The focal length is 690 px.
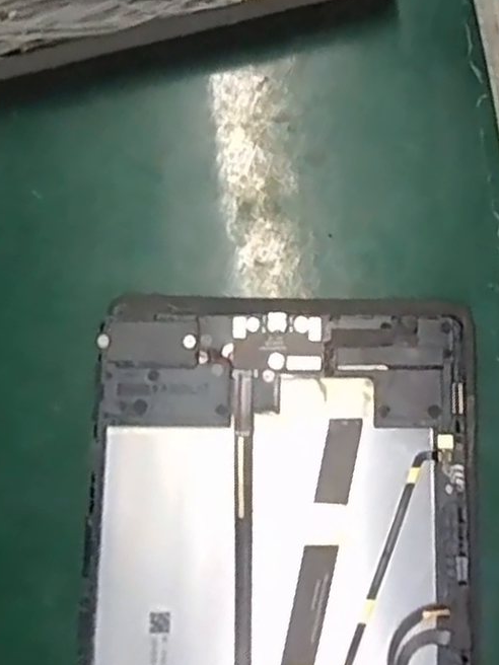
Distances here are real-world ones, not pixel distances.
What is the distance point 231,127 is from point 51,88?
8.8 cm

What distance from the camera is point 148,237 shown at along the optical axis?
31.8 cm

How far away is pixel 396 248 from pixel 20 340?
0.567 feet

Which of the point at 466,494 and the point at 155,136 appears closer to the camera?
the point at 466,494

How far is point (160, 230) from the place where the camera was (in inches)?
12.48

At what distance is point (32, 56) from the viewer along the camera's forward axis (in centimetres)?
30.7

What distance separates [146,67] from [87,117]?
0.036 meters

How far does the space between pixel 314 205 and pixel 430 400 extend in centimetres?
10.0

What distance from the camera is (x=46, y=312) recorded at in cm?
32.3

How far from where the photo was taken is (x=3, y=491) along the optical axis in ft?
1.053

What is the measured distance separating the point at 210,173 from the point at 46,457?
0.468ft

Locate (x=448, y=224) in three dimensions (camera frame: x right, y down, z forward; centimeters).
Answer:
(9.0, -4.9, 29.8)

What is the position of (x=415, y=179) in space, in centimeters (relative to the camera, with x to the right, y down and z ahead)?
(7.6, -7.1, 30.2)

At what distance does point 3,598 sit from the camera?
316 mm

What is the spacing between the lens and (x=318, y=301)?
0.970 ft

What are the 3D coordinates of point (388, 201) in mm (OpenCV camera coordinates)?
(64, -61, 303)

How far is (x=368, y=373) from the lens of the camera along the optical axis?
282mm

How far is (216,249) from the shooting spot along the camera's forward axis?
31.0 centimetres

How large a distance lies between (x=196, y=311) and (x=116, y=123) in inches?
4.01
